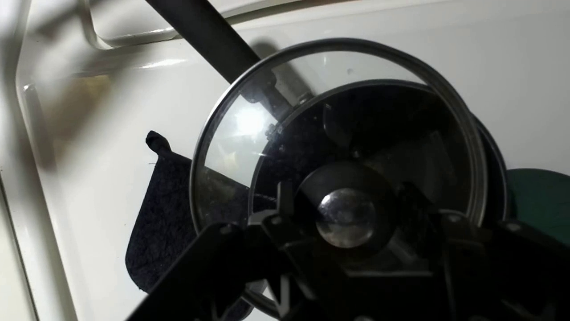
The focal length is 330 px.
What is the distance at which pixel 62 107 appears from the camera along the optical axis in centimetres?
34.6

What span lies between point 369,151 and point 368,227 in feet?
0.21

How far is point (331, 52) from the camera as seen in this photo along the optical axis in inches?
7.94

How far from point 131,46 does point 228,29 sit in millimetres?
185

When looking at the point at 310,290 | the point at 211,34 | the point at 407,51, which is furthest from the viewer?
the point at 407,51

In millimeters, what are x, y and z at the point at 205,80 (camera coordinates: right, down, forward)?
(-84, -85, 335)

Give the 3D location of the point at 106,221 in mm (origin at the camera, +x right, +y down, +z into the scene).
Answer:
(-203, 66, 366)

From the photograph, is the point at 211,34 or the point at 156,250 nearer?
the point at 211,34

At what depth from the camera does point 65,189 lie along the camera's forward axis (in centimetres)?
36.1

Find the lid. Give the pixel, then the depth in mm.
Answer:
(383, 129), 207 mm

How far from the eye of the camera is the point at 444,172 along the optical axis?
211mm

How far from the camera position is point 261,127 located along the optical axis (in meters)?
0.21

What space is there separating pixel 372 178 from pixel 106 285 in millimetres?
361

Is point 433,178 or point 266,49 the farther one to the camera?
point 266,49

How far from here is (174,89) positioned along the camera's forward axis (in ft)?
1.11

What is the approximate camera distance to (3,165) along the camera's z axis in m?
0.35

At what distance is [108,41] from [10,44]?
0.11m

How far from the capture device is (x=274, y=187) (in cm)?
20.7
